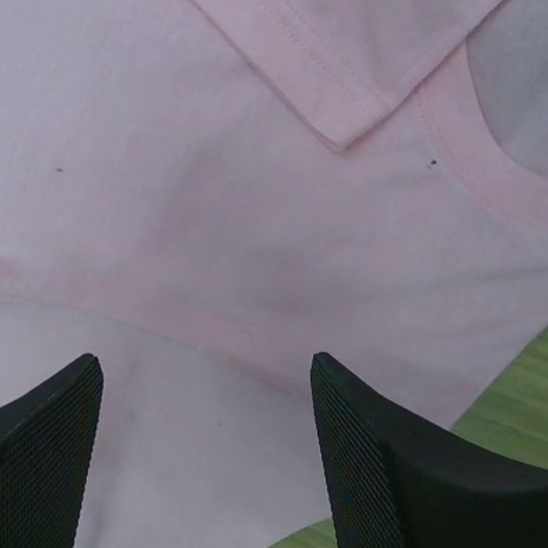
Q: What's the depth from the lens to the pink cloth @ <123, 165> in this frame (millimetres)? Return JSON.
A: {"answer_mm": 219}
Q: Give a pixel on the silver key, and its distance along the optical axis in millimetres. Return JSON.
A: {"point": null, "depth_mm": null}
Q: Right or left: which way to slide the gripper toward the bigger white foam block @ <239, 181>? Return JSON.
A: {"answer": null}
